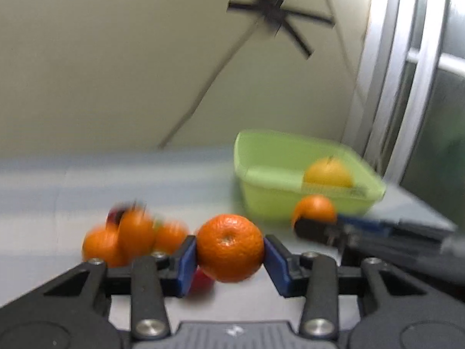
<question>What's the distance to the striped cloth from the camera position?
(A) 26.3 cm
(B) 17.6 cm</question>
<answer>(A)</answer>
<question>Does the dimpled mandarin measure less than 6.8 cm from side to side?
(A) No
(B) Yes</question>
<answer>(B)</answer>
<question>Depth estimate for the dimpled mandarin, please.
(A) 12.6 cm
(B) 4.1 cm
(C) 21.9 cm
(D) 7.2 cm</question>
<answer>(A)</answer>
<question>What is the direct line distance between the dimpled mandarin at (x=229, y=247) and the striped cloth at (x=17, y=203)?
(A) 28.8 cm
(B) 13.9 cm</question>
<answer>(A)</answer>
